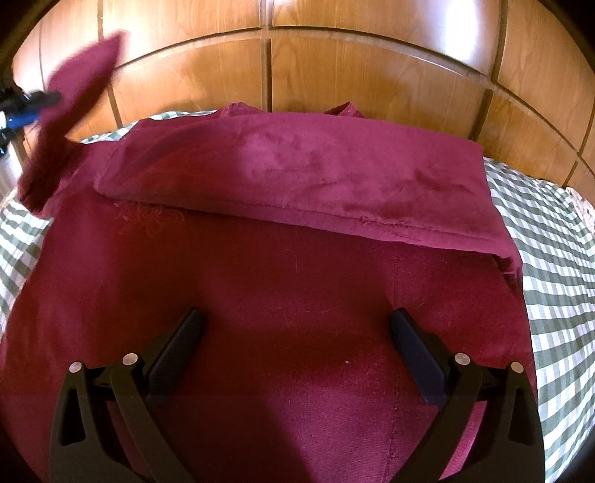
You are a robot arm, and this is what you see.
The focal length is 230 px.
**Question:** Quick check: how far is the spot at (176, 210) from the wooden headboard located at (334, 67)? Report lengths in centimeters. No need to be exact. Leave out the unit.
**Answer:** 33

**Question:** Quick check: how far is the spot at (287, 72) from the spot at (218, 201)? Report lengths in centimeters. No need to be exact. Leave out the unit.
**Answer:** 31

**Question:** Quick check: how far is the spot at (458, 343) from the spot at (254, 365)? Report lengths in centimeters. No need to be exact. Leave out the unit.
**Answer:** 10

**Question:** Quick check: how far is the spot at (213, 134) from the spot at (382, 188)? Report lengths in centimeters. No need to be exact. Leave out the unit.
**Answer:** 14

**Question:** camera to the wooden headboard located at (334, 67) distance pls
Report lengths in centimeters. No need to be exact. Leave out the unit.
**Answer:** 28

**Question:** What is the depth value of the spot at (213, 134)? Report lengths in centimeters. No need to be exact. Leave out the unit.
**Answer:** 17

